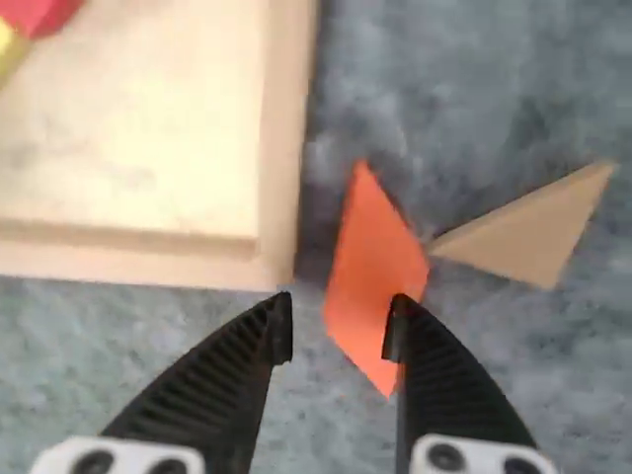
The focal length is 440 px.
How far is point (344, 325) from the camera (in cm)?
12.7
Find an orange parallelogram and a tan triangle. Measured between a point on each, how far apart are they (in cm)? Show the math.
Orange parallelogram: at (374, 267), depth ≈ 12.0 cm
Tan triangle: at (528, 237), depth ≈ 11.3 cm
Difference in the image plane ≈ 3.9 cm
Depth difference = 12.0 - 11.3 = 0.7 cm
Distance = sqrt(difference in the image plane^2 + depth difference^2) = sqrt(3.9^2 + 0.7^2) = 4.0 cm
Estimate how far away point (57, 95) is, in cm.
10.3
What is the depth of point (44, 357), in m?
0.141
